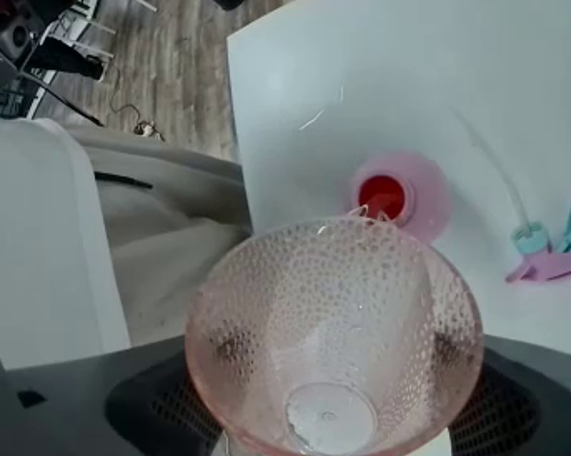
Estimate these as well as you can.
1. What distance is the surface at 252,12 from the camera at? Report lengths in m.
1.262 meters
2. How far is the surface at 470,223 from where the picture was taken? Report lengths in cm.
19.9 centimeters
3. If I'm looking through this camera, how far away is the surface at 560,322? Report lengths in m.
0.155 meters
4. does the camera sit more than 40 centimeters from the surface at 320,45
no
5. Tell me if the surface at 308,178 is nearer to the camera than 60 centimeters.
yes
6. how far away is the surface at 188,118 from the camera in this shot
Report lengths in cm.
155.7 centimeters
